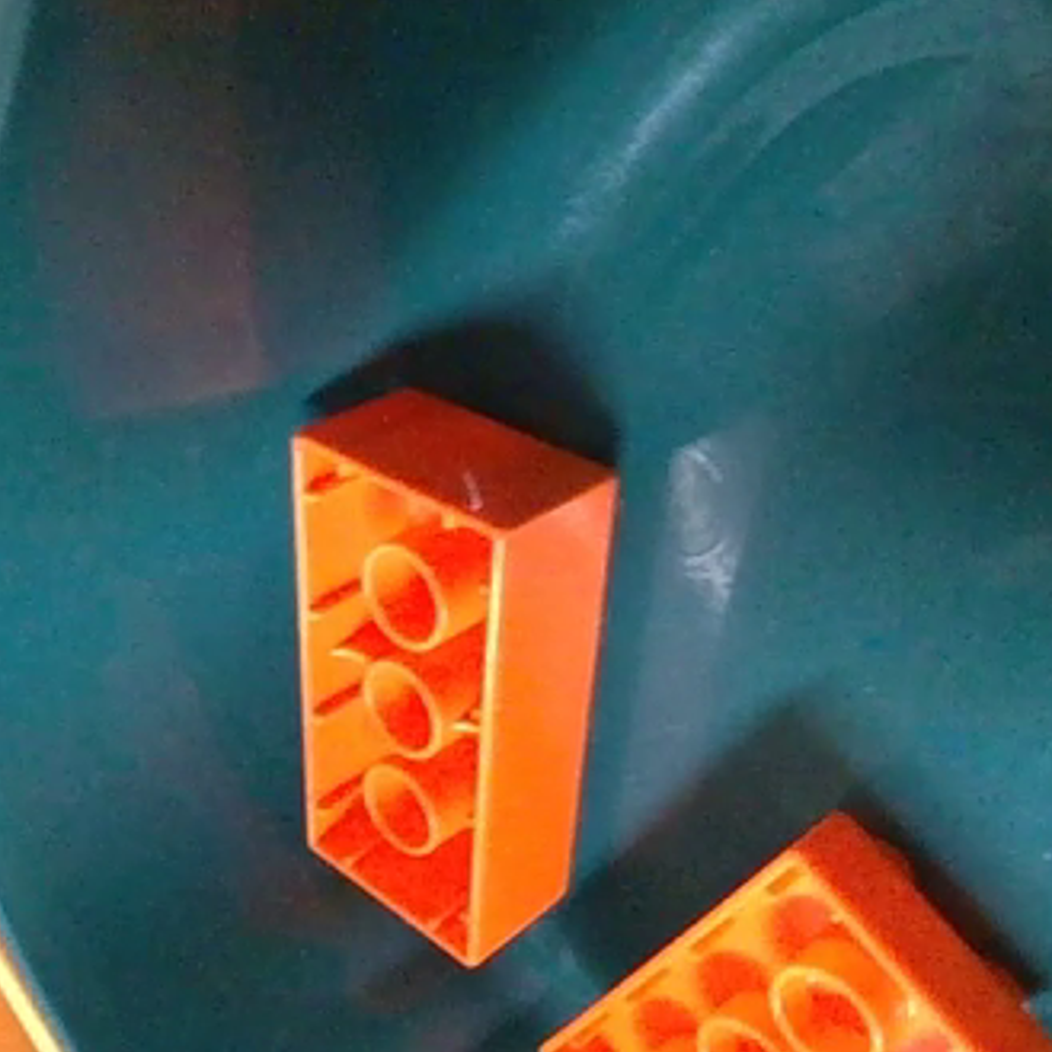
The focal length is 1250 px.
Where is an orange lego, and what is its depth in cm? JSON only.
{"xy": [449, 529], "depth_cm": 13.8}
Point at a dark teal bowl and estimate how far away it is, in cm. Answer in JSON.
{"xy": [1002, 407], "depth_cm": 10.4}
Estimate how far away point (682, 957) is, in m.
0.147
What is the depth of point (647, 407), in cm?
13.2
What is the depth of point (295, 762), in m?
0.180
